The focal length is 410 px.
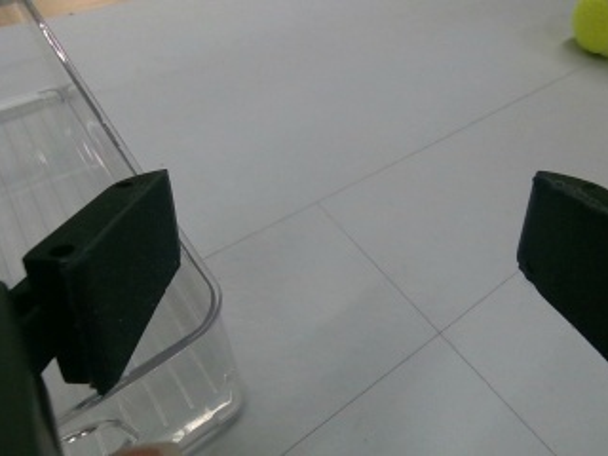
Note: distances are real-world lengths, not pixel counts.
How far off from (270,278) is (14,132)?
196mm

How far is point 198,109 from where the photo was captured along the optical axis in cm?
27.0

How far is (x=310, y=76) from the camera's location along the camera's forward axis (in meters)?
0.297

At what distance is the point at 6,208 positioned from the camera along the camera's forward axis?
21.7 cm

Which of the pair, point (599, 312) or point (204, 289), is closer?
point (599, 312)

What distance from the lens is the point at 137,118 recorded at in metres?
0.264

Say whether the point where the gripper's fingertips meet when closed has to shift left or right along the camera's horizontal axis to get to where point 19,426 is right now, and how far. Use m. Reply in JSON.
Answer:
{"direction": "left", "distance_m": 0.040}

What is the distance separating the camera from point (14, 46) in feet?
1.069

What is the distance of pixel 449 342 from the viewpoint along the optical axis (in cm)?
17.0

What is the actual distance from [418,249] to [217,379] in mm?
109

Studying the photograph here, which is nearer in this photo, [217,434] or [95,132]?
[217,434]

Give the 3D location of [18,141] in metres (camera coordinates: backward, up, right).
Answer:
(-0.254, 0.052, -0.171)

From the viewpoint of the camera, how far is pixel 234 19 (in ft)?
1.166

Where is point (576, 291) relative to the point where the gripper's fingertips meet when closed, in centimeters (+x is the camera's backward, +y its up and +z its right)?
(2.8, -1.7, 4.5)

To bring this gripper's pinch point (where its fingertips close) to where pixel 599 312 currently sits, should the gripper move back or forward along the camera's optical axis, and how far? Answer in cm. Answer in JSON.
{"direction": "back", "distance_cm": 3.4}

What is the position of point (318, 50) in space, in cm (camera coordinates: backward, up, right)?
(-32.3, 14.0, 1.2)

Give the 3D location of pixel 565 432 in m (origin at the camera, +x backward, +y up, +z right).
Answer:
(-0.148, -0.076, 0.097)

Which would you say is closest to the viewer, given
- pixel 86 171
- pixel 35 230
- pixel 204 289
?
pixel 204 289

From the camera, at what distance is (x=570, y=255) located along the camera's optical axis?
8.0 centimetres

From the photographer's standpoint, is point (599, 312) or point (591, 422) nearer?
point (599, 312)

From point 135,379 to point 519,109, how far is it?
28.3 centimetres

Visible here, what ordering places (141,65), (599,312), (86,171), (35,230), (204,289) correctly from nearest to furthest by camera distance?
(599,312)
(204,289)
(35,230)
(86,171)
(141,65)

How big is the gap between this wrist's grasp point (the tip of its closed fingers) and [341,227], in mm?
101

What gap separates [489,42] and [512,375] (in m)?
0.290

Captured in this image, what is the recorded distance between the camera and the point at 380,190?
0.225m

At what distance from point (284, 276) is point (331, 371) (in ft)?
0.157

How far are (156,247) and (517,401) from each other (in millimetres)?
146
